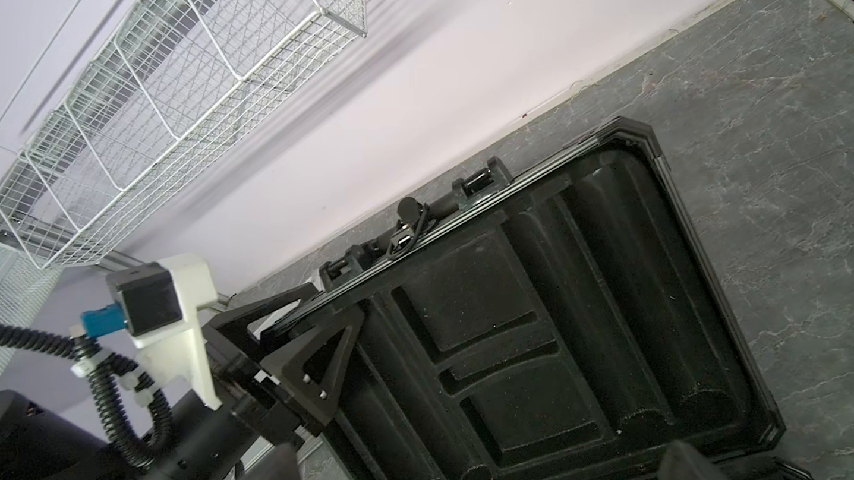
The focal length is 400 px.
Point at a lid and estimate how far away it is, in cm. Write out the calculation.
Pixel: (548, 343)
Edges: (326, 441), (711, 269)
Size in pixels = sqrt((711 - 326)^2 + (441 - 269)^2) = 422 px
Real size ≈ 26.9 cm
Depth = focal length * real size / size in pixels = 400 * 26.9 / 422 = 25.5 cm
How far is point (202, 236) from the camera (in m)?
0.758
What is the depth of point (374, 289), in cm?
25.6
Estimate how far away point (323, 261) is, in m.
0.735
